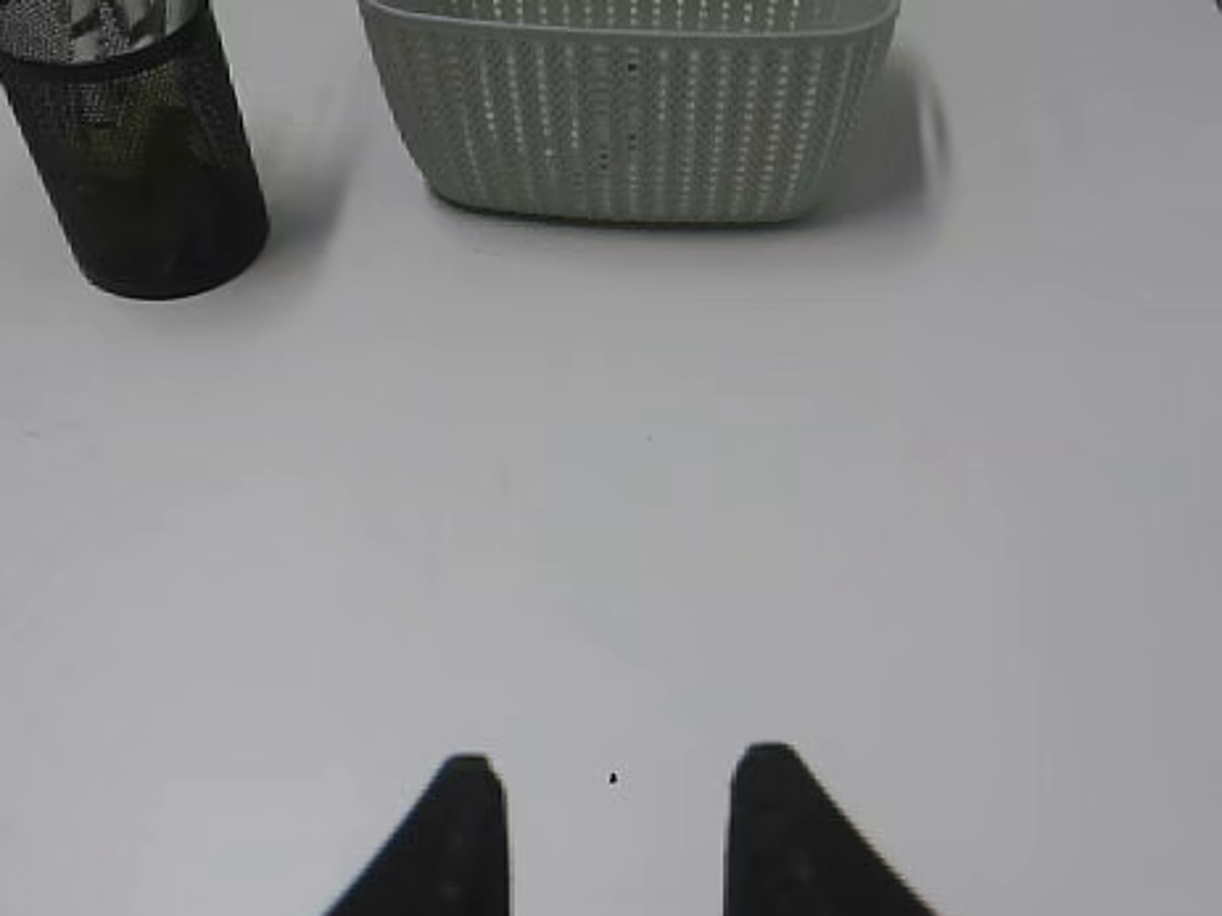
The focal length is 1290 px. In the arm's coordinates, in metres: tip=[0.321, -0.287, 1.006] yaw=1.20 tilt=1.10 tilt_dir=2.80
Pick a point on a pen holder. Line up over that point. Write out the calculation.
Pen holder: at (125, 146)
Going straight down, the gripper lands: below the image
Offset right in the image ~ -0.173 m
Offset up in the image ~ 0.344 m
Image right, in the arm's axes = (cos(yaw), sin(yaw)) = (cos(1.20), sin(1.20)) = (0.362, 0.932)
Image up, in the arm's axes = (-sin(yaw), cos(yaw)) = (-0.932, 0.362)
Move = offset right * image right + offset up * image up = -0.173 * (0.362, 0.932) + 0.344 * (-0.932, 0.362) = (-0.383, -0.037) m
New position = tip + move = (0.321, -0.287) + (-0.383, -0.037) = (-0.062, -0.324) m
Length of the move = sqrt((-0.383)**2 + (-0.037)**2) = 0.385 m
Lined up to begin with (within 0.02 m)? 0.385 >= 0.02, so no
